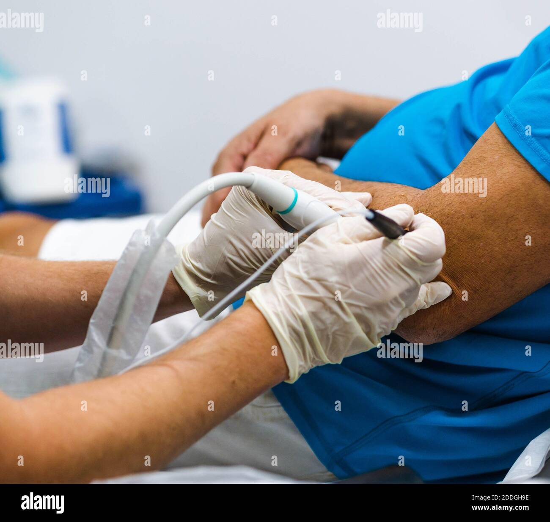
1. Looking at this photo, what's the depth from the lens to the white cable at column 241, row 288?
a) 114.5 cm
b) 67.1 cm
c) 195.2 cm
b)
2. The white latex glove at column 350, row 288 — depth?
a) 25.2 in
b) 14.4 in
a)
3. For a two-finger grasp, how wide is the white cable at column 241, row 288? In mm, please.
4 mm
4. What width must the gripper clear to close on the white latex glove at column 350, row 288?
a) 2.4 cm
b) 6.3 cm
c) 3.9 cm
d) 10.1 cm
d)
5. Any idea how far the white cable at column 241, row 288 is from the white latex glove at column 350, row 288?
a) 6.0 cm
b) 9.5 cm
b)
